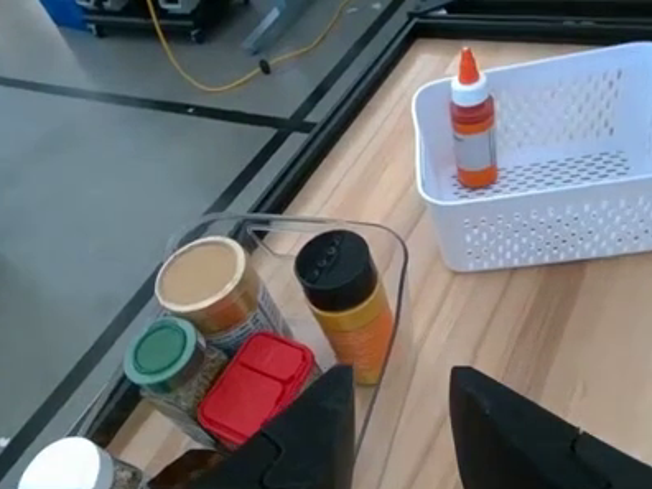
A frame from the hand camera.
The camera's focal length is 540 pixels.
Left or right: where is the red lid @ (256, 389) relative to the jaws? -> Left
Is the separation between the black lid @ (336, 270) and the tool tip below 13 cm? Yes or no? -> No
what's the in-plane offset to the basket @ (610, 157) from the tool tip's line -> Right by 20.4 cm and up by 1.6 cm
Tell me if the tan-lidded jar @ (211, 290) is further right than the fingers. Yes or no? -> No
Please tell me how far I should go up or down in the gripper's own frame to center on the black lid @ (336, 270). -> Down by 3.0 cm
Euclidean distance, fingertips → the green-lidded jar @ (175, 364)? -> 20.9 cm
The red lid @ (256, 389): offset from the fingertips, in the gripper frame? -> Left by 6.6 cm, down by 9.1 cm and forward by 16.4 cm
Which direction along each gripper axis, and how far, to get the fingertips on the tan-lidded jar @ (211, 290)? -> Left by 9.5 cm, down by 4.4 cm and forward by 19.6 cm
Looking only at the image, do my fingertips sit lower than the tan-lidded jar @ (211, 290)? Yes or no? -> Yes
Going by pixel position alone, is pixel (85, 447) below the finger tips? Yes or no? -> Yes
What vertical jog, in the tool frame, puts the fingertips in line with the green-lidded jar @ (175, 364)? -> Down by 7.5 cm
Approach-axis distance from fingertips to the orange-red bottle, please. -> 33.0 cm
